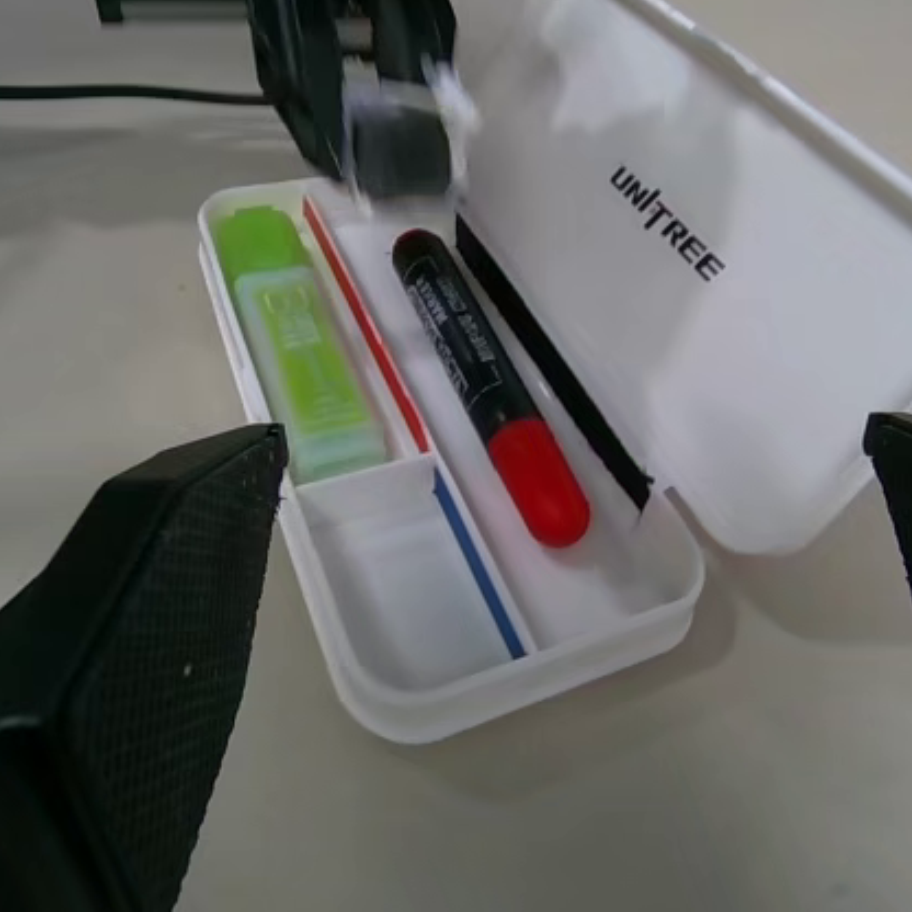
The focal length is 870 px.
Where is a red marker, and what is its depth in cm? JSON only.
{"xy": [520, 446], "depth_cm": 22.3}
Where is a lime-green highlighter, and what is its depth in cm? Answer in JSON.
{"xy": [308, 375], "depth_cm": 23.0}
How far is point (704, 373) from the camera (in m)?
0.215
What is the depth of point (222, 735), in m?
0.079
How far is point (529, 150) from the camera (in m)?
0.283
